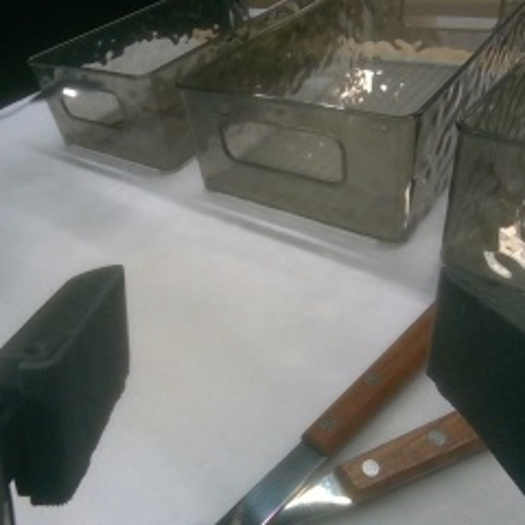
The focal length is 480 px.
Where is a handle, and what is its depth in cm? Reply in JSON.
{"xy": [392, 370], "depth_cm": 19.2}
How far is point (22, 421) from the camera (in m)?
0.066
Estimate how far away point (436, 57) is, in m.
0.436
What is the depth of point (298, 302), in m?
0.245
